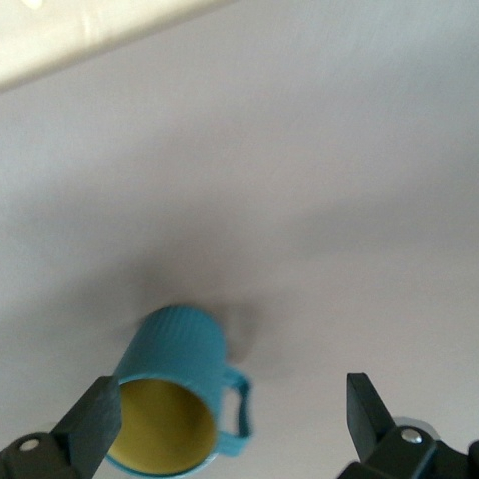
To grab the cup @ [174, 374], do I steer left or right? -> left
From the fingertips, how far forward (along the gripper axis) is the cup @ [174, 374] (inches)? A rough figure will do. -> 2
